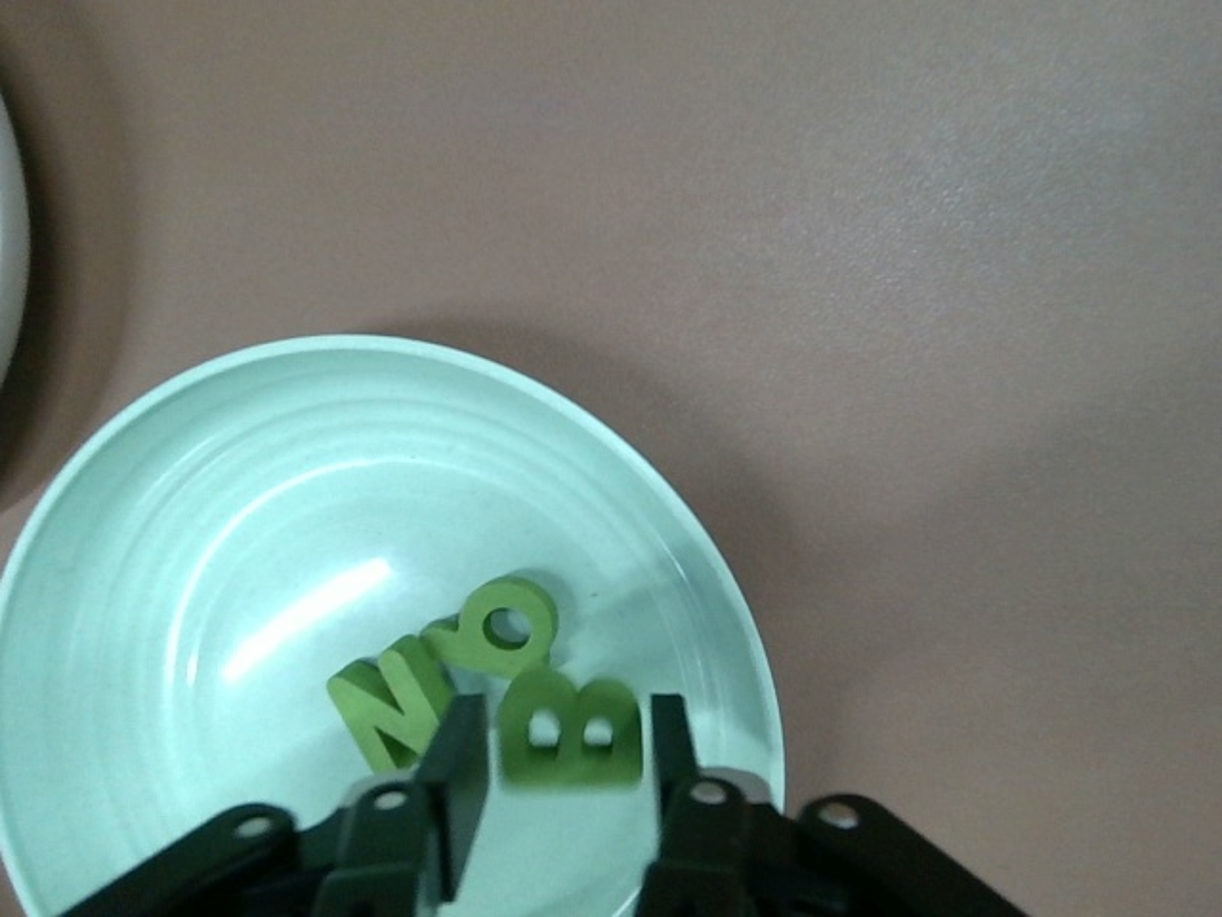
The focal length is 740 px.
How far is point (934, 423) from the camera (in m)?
0.178
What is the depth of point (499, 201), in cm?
18.6
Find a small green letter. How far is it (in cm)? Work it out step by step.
Position in the image: (468, 644)
Edges: (460, 665), (549, 596)
Span in pixels = sqrt((549 - 460)^2 + (665 - 596)^2) = 113 px
Actual span: about 2.8 cm
Depth = focal length * actual span / span in pixels = 740 * 2.8 / 113 = 18.3 cm
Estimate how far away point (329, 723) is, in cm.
19.8
